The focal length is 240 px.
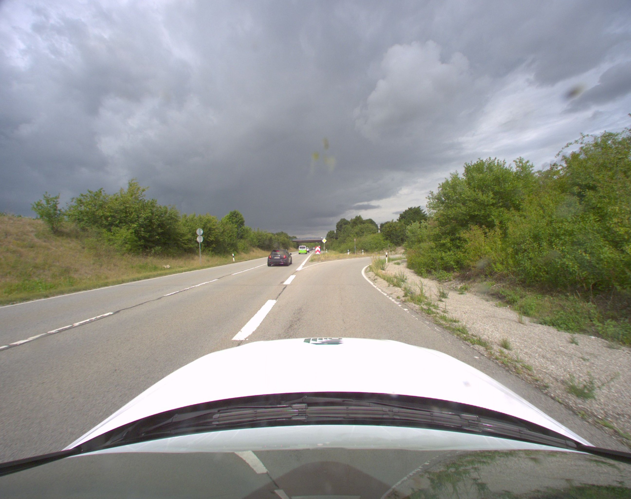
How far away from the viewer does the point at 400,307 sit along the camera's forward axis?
5.87 metres

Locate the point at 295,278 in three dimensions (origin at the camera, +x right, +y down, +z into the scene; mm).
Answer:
(-1233, 1482, 11713)

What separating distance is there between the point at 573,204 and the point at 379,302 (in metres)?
6.73

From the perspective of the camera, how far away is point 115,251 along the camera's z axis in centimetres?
1719

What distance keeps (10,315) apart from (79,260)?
10946 millimetres

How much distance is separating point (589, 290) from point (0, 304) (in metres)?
15.9

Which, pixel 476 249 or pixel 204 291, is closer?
pixel 204 291

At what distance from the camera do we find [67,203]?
18.5 metres

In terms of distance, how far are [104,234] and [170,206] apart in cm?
879

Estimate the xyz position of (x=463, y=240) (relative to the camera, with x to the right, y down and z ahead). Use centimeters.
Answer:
(723, -39, 1192)

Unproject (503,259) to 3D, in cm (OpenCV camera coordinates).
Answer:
(678, 43, 873)

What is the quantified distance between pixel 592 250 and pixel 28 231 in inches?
983

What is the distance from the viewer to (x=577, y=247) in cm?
613

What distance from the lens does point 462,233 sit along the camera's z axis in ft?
35.9

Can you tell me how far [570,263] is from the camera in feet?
18.8

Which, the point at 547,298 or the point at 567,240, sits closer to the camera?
the point at 547,298

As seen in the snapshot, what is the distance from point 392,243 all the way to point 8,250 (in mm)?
46683

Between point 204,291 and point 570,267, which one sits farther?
point 204,291

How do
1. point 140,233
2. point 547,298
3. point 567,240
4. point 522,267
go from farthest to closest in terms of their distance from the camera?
point 140,233 → point 522,267 → point 567,240 → point 547,298

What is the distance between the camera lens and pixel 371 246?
4838 centimetres

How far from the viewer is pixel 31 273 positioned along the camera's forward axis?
10858 mm

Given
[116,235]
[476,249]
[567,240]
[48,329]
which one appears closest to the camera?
[48,329]

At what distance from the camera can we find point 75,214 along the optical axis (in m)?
17.4
